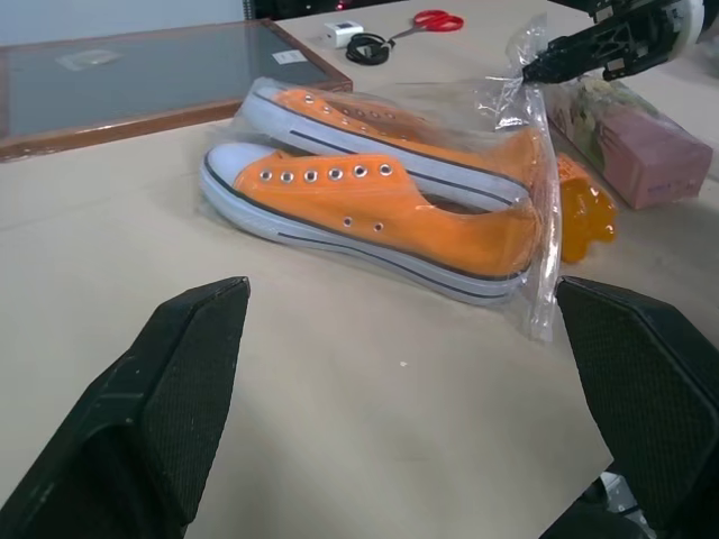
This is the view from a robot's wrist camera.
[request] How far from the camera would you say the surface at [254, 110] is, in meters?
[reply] About 0.34 meters.
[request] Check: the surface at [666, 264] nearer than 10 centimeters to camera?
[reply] No.
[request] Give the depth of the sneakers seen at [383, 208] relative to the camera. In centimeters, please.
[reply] About 28 centimeters.
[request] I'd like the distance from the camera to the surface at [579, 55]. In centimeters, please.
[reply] About 33 centimeters.
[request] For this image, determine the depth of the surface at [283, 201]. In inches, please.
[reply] About 12 inches.
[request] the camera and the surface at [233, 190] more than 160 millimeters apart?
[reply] Yes.
